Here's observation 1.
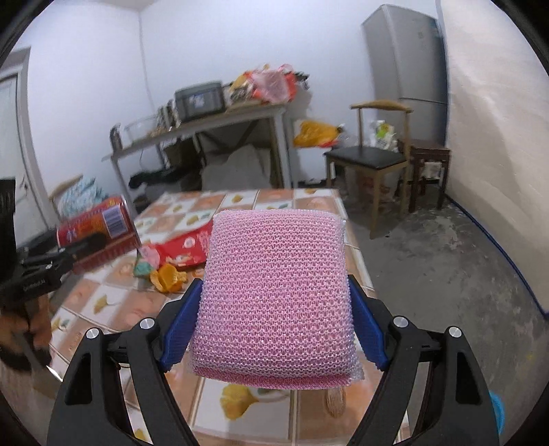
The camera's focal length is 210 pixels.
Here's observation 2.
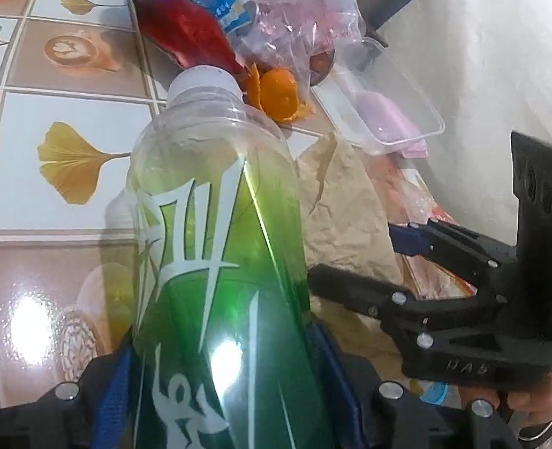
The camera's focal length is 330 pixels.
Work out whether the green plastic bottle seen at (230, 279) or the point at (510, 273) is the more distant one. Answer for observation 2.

The point at (510, 273).

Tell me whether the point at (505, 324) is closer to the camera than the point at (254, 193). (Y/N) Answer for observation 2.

N.

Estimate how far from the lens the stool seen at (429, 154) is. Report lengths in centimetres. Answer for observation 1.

~96.9cm.

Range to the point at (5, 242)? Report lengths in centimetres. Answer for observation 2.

~9.7cm.

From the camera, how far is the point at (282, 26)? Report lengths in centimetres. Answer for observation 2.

~23.8cm.

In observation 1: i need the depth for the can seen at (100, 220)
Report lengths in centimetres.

~15.6cm.

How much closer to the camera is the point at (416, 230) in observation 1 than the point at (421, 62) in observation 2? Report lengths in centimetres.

49.3cm.

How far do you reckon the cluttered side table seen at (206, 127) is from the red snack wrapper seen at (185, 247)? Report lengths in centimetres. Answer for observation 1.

~73.3cm.

